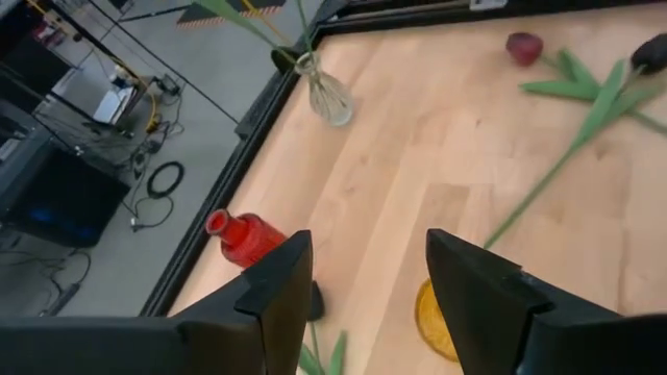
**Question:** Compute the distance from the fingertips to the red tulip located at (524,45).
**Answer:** 17.0 in.

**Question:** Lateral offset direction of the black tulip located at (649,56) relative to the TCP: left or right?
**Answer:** Right.

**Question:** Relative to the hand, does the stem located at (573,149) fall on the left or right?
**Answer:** Right.

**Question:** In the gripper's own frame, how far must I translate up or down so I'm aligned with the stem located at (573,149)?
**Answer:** Down 1.0 in.

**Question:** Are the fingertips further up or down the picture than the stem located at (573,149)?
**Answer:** Down.

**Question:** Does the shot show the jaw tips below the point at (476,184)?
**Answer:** Yes.

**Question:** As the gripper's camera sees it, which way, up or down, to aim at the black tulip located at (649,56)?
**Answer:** Up.

